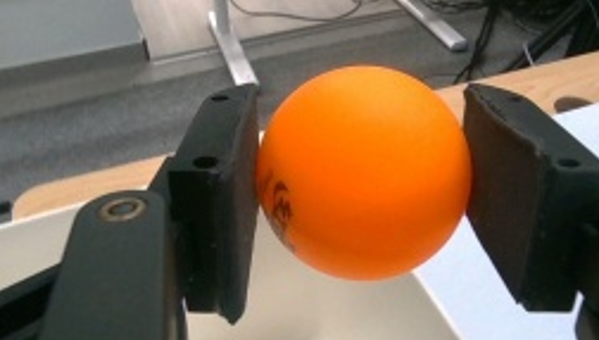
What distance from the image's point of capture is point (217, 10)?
72.79 inches

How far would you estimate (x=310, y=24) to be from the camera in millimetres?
2035

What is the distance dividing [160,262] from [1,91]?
189.4cm

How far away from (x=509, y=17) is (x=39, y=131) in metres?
1.79

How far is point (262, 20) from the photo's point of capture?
2.05 meters

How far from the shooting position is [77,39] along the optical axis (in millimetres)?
1733

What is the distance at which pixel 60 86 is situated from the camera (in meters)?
1.72

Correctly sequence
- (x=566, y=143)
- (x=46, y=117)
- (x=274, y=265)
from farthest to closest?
(x=46, y=117) > (x=274, y=265) > (x=566, y=143)

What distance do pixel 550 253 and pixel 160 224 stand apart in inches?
2.46

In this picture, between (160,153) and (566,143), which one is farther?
(160,153)

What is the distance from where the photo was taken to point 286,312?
12.05 inches

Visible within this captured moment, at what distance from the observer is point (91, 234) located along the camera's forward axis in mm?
73

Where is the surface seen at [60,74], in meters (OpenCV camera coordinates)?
(-0.794, -0.317, 1.761)

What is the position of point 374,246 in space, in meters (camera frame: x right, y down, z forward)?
(0.015, 0.015, 0.101)

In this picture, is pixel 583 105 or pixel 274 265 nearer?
pixel 274 265

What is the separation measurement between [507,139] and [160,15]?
2.15m

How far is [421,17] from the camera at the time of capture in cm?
202.3

